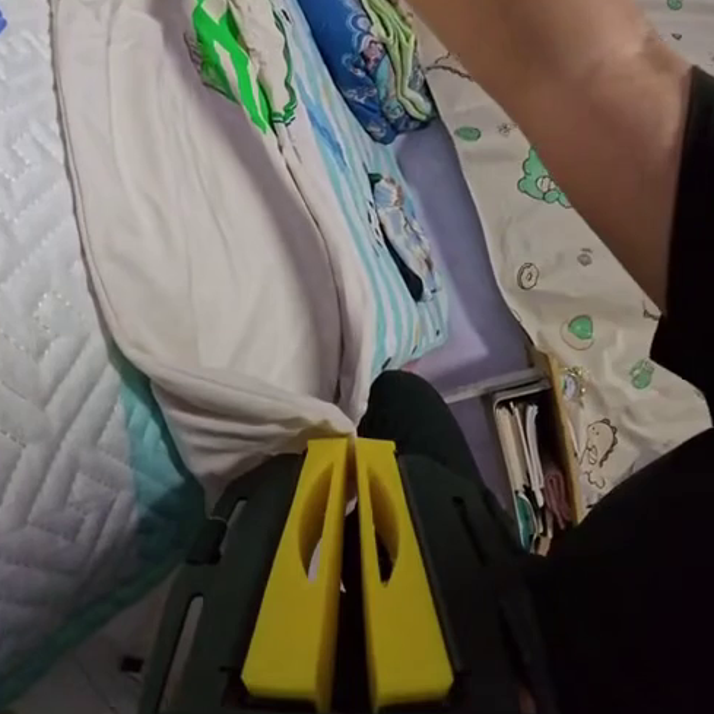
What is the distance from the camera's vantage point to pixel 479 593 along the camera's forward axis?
6.7 cm

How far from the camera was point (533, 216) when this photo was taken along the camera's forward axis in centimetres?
114.4

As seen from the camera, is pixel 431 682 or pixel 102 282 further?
pixel 102 282

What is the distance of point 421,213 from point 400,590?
53.50 inches

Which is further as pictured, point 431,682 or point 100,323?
point 100,323

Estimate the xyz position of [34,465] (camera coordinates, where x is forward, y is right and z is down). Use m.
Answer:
(0.090, -0.090, 0.025)

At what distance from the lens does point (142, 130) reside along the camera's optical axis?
155mm

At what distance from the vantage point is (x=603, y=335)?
3.806 ft

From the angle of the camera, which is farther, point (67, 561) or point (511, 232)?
point (511, 232)

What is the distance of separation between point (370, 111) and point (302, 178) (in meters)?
0.837

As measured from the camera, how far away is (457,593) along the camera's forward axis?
6.8cm

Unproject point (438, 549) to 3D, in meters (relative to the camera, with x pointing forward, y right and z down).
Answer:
(0.078, 0.017, 0.040)

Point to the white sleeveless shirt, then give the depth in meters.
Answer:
[196, 206], 0.190 meters

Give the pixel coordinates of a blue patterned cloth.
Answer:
[357,32]

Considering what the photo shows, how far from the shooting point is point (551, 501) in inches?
37.78

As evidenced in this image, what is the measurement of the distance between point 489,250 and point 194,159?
1121mm

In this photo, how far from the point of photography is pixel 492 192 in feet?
3.792

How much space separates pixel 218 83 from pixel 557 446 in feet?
3.373

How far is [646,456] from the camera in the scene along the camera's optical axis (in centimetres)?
113.0
